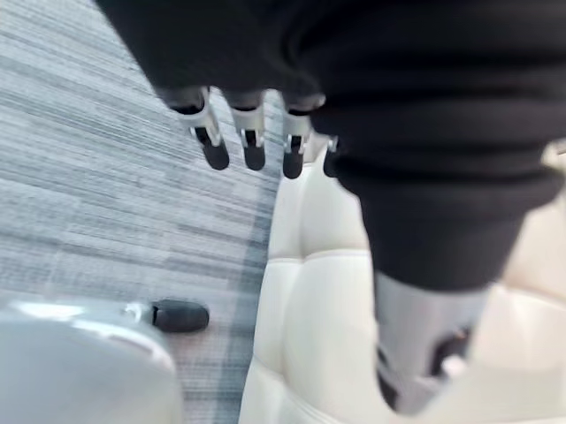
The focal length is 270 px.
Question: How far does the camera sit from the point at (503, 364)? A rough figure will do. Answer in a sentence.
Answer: It's about 326 mm away.

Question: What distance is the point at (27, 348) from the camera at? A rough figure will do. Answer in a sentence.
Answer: It's roughly 159 mm from the lens.

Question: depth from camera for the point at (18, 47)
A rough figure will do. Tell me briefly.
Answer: Close to 499 mm.

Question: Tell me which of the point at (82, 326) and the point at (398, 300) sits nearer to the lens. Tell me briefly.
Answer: Looks like the point at (398, 300).

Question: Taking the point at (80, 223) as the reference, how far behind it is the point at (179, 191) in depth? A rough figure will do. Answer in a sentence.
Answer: That's about 84 mm.

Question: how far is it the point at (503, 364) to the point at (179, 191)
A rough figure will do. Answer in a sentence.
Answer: That's roughly 607 mm.

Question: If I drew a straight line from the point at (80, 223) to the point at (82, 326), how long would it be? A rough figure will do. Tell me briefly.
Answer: Around 372 mm, point to point.

